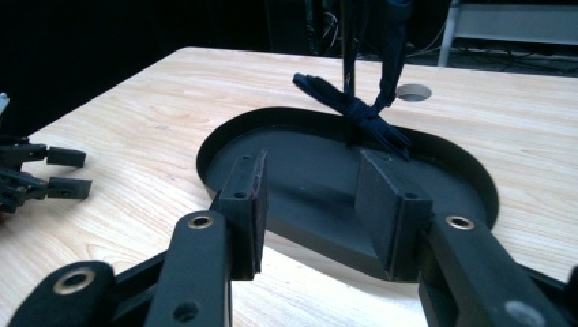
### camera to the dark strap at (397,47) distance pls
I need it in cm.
21.9 centimetres

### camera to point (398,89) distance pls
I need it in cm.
42.9 centimetres

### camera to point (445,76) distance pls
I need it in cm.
42.8 centimetres

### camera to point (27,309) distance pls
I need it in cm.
4.7 centimetres

